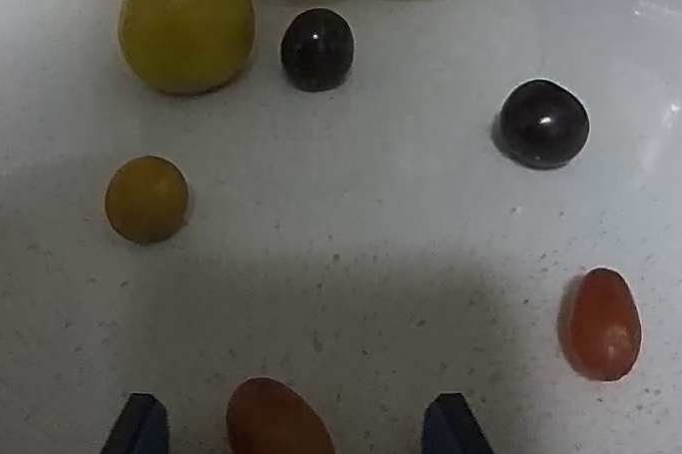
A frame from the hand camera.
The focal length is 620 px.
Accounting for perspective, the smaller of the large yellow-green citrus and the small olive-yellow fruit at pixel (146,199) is the small olive-yellow fruit.
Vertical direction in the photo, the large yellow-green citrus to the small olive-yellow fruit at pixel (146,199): down.
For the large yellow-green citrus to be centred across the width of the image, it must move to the right.
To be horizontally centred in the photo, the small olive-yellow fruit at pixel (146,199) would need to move right.
